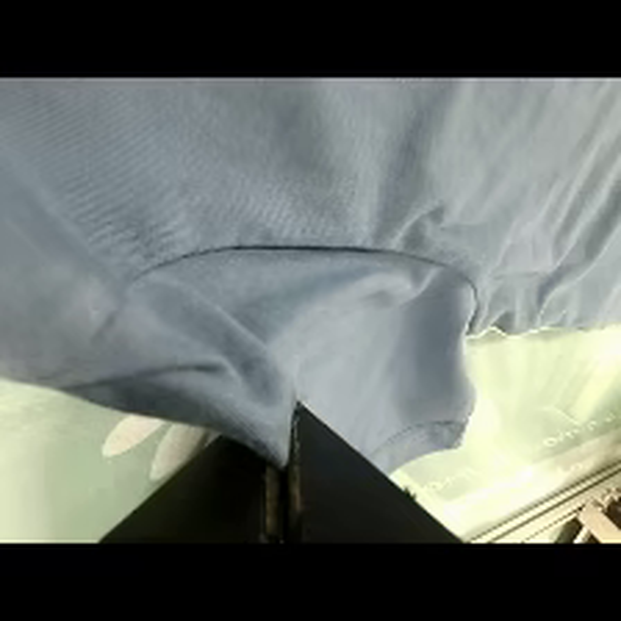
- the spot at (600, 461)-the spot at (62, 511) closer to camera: spot at (62, 511)
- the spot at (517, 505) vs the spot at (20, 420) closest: spot at (20, 420)
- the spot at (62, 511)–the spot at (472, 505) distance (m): 0.292
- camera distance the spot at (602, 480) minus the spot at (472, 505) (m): 0.186
